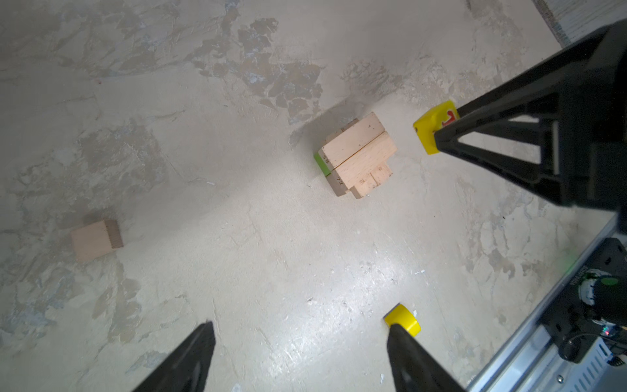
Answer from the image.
The photo places point (425, 278) at a depth of 0.291 meters.
The distance from the camera to point (335, 374) comes out to 0.254 meters.
The photo places point (525, 20) at a depth of 0.399 meters.
